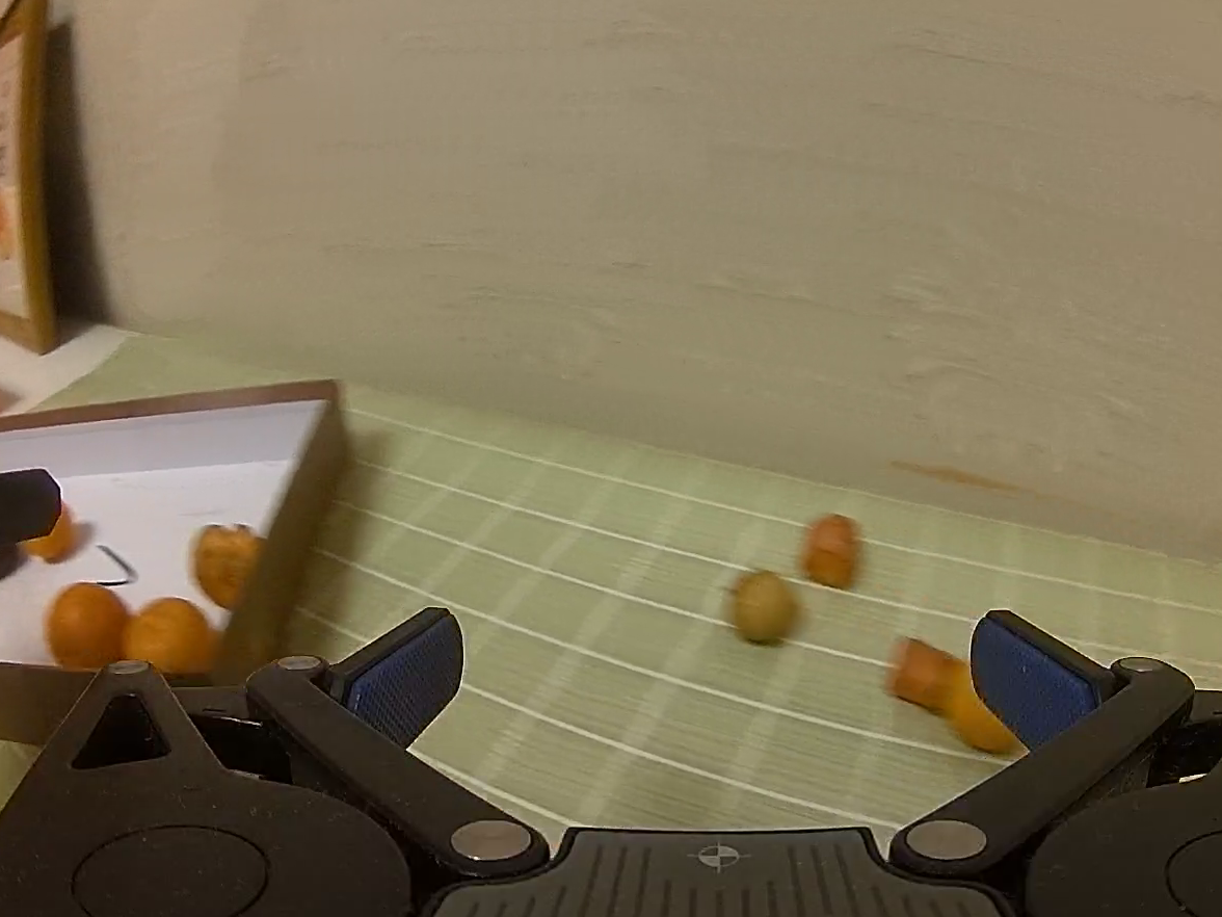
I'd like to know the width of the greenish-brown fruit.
Something like 0.027 metres.
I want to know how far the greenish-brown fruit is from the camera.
About 0.278 metres.
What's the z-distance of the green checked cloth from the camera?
About 0.337 metres.
